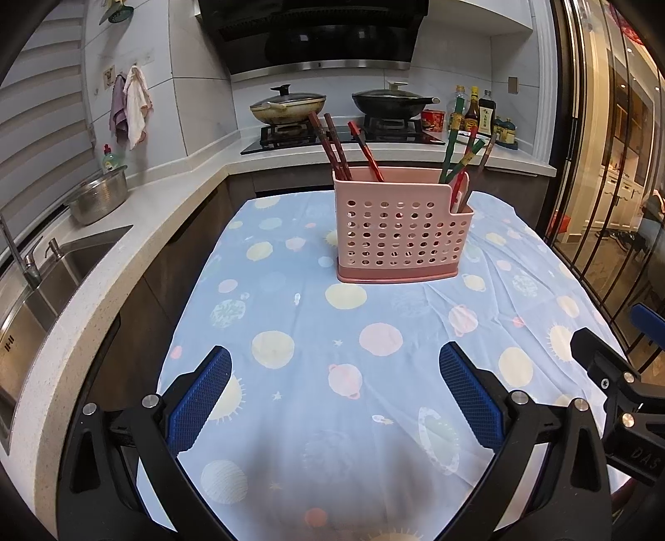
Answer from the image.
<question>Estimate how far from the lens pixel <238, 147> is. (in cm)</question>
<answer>~97.1 cm</answer>
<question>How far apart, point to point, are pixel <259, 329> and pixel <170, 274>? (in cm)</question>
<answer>~32.8 cm</answer>
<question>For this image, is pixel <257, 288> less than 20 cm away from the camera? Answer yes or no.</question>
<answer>no</answer>
